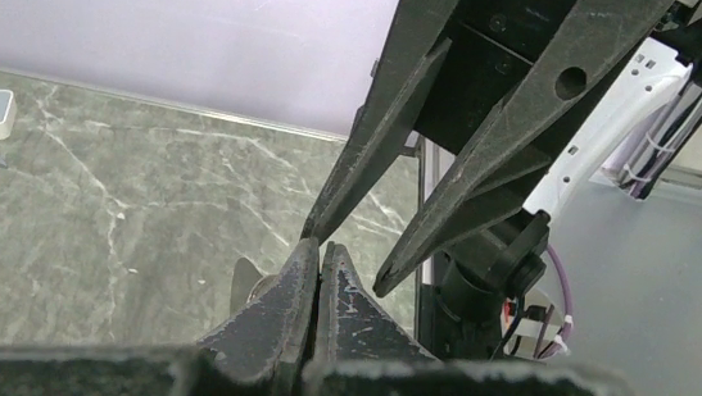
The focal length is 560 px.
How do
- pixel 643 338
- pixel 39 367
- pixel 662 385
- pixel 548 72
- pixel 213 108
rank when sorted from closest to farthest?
pixel 39 367 → pixel 548 72 → pixel 662 385 → pixel 643 338 → pixel 213 108

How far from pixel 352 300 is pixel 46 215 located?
0.558 meters

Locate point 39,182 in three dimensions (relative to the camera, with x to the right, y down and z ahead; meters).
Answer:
(-0.336, -0.017, 0.592)

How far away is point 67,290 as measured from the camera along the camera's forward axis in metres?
0.508

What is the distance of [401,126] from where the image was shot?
17.3cm

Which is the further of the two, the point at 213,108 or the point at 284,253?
the point at 213,108

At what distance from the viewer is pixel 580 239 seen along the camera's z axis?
2.211 feet

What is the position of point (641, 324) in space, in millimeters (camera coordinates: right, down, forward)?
(311, 136, 594)

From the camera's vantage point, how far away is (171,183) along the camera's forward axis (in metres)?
0.624

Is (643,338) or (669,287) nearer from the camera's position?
(643,338)

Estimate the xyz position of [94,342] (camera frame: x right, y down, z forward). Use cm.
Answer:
(-22.1, 12.5, 47.7)

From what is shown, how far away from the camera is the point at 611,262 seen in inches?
25.74

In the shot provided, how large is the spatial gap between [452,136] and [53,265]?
1.495 ft

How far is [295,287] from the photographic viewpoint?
0.349 feet

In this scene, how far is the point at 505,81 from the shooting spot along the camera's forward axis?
0.188 metres

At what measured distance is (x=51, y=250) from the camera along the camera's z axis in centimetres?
53.5

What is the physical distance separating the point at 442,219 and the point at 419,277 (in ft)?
1.453

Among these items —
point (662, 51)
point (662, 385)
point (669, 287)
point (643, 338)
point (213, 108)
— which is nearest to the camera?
point (662, 51)

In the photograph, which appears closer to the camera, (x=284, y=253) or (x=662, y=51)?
(x=662, y=51)

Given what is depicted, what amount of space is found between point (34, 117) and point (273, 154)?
0.957 feet

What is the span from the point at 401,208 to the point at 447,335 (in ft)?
0.592

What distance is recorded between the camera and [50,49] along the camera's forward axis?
2.433 ft

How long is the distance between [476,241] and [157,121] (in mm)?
440
